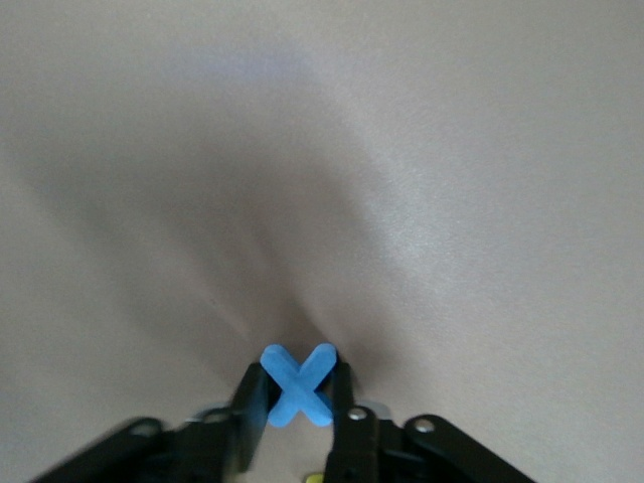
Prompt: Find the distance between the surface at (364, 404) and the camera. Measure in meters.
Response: It's about 0.157 m away.

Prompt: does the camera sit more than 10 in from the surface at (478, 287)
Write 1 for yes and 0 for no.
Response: 0

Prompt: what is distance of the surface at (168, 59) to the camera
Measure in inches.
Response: The depth is 5.3 in.

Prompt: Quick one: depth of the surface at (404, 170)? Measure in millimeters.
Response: It's 144 mm away.

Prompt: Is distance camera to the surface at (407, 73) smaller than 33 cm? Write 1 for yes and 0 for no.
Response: 1

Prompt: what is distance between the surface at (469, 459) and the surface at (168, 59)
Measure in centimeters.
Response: Roughly 15.4 cm in a straight line.

